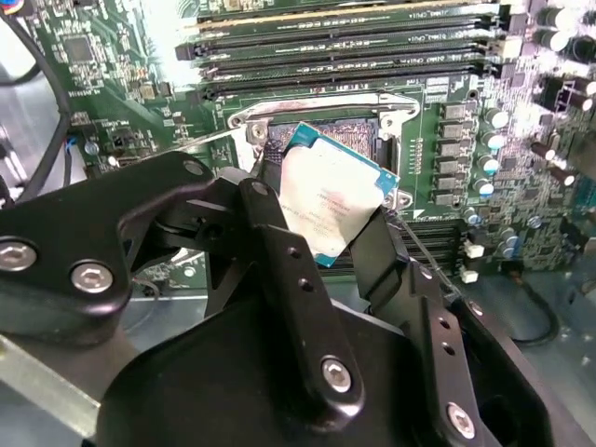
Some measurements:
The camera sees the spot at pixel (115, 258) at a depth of 66 millimetres.
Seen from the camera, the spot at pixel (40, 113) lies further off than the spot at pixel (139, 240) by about 130 millimetres.
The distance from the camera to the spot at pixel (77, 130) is 209 millimetres.
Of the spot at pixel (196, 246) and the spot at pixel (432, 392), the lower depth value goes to the spot at pixel (432, 392).
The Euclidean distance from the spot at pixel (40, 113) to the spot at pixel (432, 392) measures 251 millimetres.
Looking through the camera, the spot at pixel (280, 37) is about 177 millimetres away.
